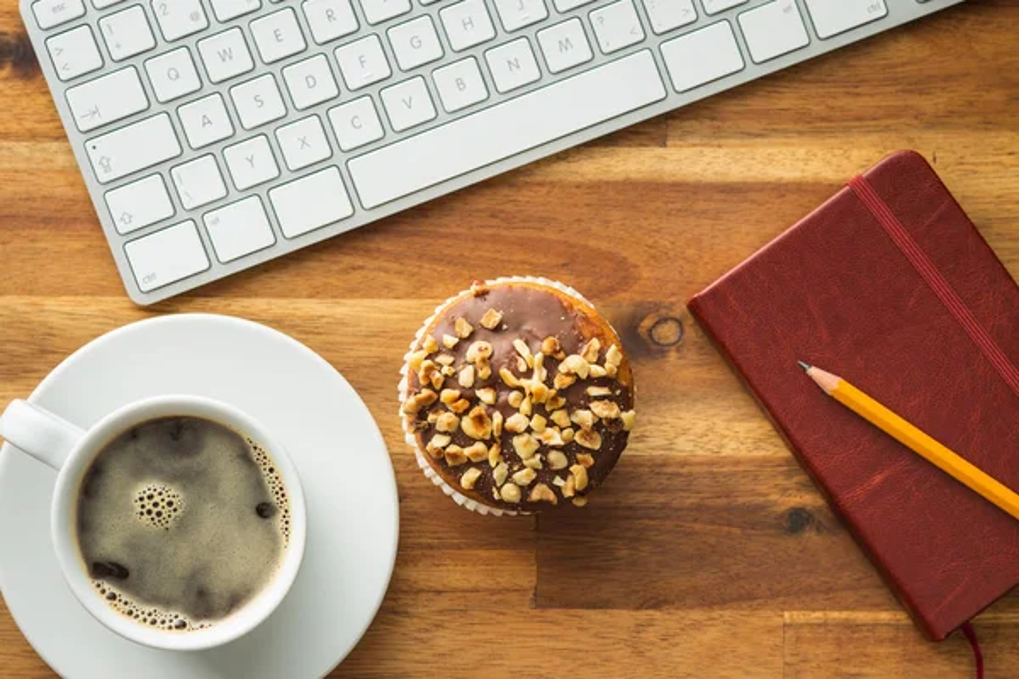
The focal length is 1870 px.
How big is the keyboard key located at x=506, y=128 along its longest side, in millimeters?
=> ~105 millimeters
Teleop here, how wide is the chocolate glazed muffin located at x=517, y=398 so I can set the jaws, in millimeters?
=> ~74 millimeters
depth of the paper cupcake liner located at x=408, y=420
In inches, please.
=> ~23.6 inches
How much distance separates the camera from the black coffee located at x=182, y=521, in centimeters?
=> ~59.0 centimeters
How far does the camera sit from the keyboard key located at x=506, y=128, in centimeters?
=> ~61.4 centimeters
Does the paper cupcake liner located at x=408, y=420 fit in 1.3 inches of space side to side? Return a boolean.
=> False
